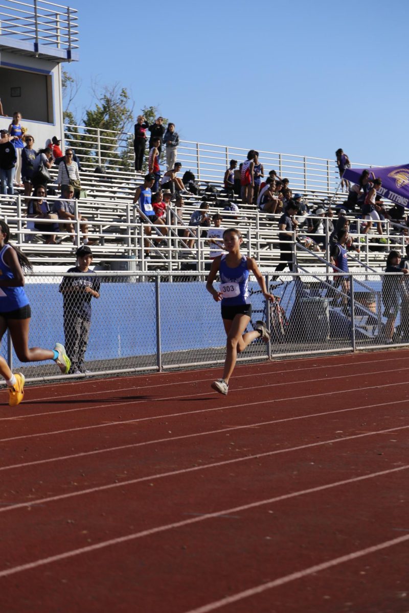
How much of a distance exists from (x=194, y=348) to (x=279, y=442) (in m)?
9.81

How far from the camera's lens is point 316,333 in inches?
734

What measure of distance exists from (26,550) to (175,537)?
75 cm

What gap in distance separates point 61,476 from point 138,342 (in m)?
9.81

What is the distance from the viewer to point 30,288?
15727 millimetres

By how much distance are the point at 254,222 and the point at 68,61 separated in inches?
407

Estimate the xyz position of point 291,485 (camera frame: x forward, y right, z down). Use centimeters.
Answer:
(615, 56, 115)

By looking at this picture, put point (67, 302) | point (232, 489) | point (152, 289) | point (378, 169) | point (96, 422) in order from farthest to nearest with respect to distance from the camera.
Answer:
point (378, 169)
point (152, 289)
point (67, 302)
point (96, 422)
point (232, 489)

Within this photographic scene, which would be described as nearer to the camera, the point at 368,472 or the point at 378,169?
the point at 368,472

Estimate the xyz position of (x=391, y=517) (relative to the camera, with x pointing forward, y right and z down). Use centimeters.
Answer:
(527, 103, 116)

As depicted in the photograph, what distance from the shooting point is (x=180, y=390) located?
12.3 meters

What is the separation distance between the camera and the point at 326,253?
25.1 metres

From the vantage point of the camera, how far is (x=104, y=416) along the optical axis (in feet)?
32.0

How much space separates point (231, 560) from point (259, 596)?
52 cm

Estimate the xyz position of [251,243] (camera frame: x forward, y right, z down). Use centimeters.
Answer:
(2539, 124, -166)

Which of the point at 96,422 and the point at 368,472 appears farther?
the point at 96,422

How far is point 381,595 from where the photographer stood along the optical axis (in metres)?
3.96

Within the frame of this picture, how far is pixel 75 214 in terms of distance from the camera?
66.0 feet

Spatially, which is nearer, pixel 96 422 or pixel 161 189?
pixel 96 422

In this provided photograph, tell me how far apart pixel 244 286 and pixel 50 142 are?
17.1 metres

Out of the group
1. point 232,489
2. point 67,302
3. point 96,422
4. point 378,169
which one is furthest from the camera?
point 378,169

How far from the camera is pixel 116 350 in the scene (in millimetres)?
16109

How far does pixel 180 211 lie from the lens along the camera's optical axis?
24.7m
